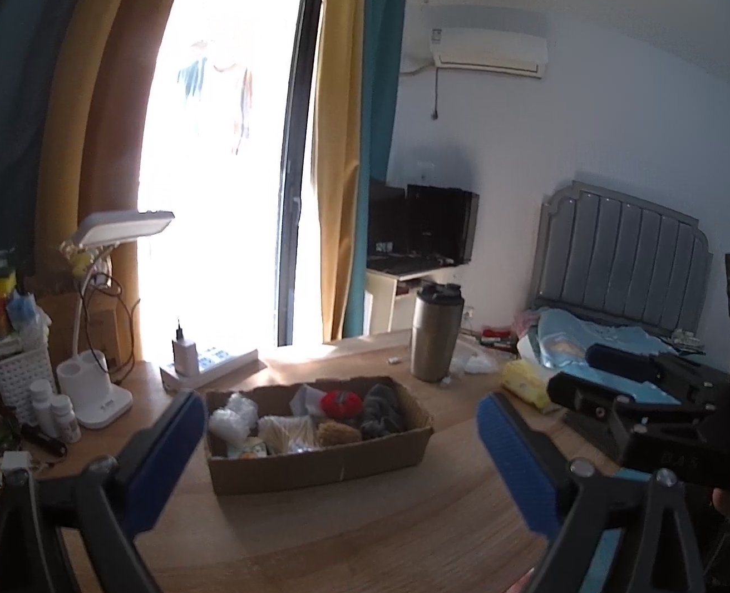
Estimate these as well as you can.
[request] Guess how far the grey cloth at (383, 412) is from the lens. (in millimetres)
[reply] I'd say 438 millimetres.
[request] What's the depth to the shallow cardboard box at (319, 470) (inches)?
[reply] Roughly 13.1 inches.
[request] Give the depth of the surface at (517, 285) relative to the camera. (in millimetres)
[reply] Maybe 2211 millimetres.
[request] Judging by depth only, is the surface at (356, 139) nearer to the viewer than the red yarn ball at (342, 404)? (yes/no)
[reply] no
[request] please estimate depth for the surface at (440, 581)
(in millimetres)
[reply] Roughly 231 millimetres from the viewpoint.
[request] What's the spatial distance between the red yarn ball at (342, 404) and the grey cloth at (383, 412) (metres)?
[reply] 0.061 metres
